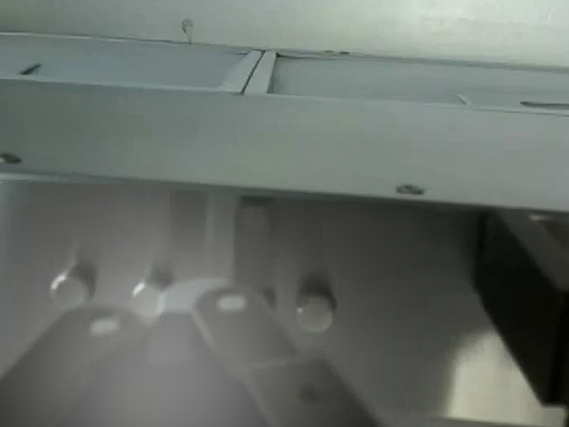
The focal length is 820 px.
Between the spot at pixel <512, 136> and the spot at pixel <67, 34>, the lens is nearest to the spot at pixel <512, 136>.
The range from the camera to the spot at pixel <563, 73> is 0.59 m.
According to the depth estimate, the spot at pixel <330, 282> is 0.18 m from the camera.
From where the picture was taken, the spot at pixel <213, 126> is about 0.24 m away.
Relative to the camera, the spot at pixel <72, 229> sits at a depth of 0.18 m.
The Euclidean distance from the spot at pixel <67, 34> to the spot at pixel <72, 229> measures 0.50 m.
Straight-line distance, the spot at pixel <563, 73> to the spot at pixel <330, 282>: 0.47 m.
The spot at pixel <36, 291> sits 0.18 m from the camera.
